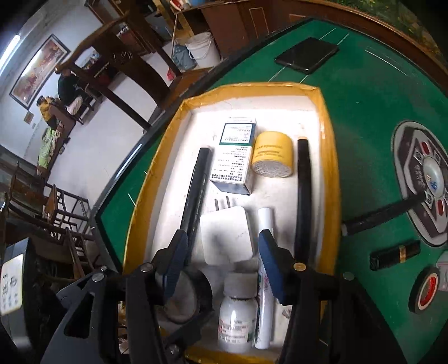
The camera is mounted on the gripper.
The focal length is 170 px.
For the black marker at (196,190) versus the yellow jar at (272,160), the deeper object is the black marker.
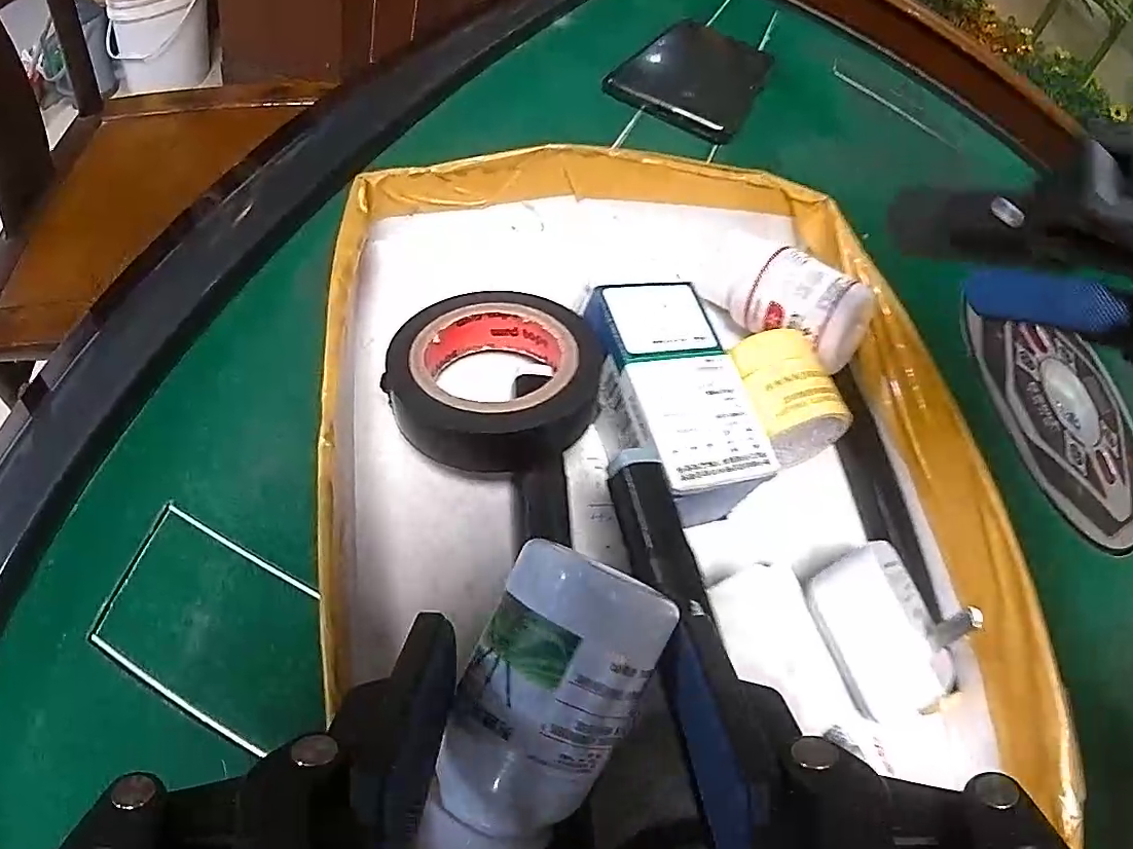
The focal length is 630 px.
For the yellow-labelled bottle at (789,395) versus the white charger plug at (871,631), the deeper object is the yellow-labelled bottle.
